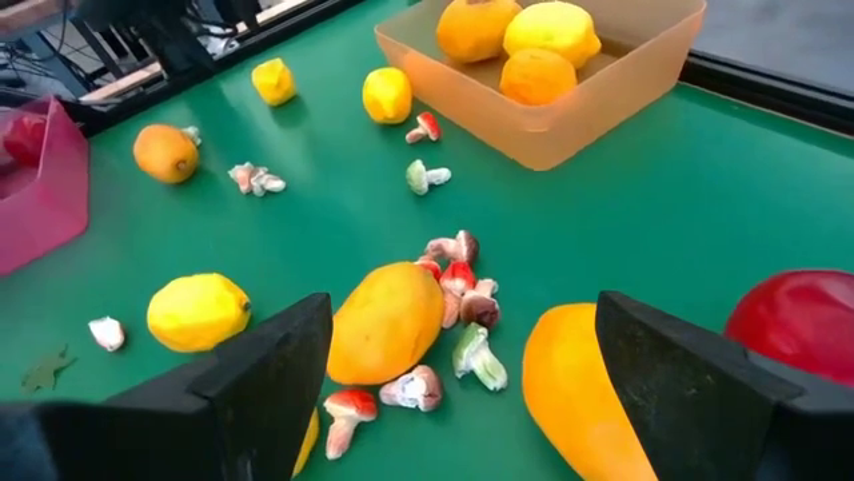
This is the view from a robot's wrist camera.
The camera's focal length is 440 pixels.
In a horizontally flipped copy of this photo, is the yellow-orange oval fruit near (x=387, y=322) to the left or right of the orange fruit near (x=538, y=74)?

right

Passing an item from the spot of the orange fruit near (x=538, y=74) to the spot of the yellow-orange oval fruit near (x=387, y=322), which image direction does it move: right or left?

left

